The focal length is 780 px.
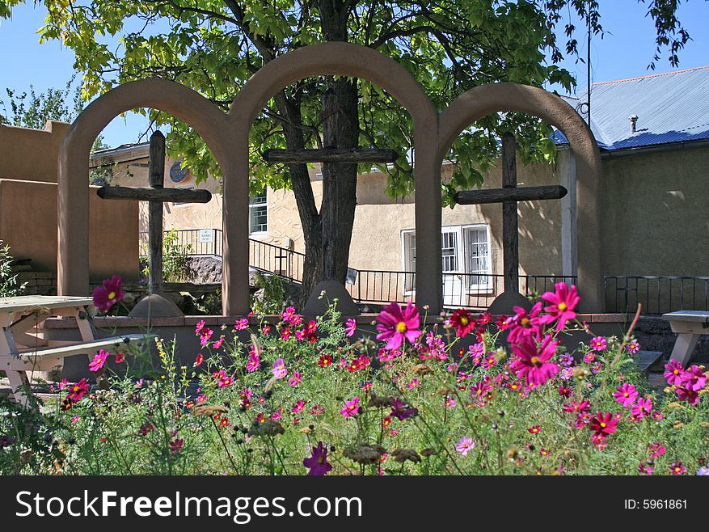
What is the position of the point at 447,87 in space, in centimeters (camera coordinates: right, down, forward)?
(141, -270, 1187)

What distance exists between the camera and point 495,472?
2762 mm

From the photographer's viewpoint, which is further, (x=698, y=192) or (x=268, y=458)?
(x=698, y=192)

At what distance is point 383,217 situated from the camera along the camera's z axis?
1834 cm

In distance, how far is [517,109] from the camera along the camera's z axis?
7.69m

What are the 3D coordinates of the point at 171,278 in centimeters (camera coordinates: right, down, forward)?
(-410, 28, 1761)

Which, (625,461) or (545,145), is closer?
(625,461)

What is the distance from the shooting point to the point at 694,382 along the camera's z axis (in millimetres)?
3495

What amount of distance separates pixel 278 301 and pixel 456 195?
7.25 metres

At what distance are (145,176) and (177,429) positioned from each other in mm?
19302

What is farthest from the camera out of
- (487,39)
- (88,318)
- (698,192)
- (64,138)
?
(698,192)

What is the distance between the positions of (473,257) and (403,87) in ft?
32.1

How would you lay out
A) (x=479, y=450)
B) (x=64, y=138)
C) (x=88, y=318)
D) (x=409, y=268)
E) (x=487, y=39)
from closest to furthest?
(x=479, y=450) < (x=88, y=318) < (x=64, y=138) < (x=487, y=39) < (x=409, y=268)

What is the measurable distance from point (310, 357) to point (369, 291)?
43.9 ft

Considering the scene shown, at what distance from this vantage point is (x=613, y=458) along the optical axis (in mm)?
2893

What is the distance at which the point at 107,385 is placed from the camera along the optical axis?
4.39m

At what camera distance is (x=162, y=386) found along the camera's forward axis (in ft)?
12.2

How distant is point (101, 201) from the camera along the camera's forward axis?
43.8 ft

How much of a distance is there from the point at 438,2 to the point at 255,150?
3470 mm

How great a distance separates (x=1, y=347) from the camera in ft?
17.8

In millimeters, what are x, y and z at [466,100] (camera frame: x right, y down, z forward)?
(1102, -1621, 7688)

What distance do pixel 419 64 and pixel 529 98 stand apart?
14.8 feet

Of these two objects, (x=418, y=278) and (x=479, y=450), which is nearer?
(x=479, y=450)
